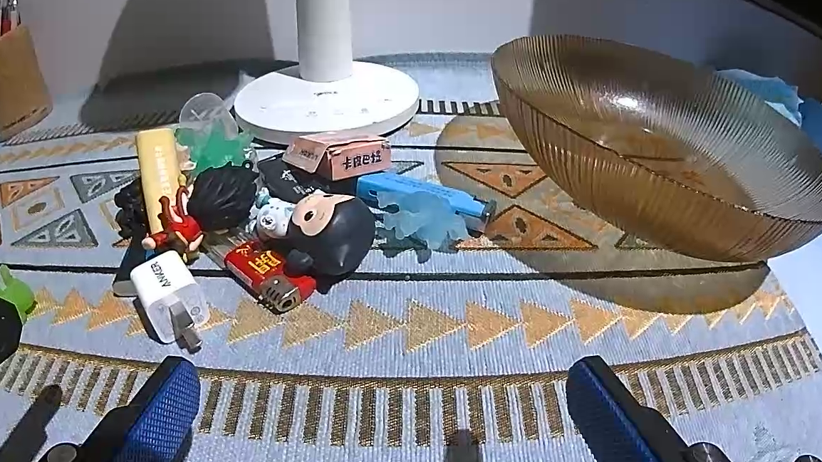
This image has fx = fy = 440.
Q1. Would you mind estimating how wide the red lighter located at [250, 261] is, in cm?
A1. 2.3 cm

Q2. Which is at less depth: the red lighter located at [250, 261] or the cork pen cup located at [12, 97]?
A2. the red lighter

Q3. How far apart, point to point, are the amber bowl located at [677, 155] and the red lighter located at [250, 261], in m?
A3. 0.349 m

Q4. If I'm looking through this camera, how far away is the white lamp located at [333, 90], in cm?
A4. 35.6 cm

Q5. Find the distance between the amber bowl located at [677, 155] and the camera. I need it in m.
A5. 0.314 m

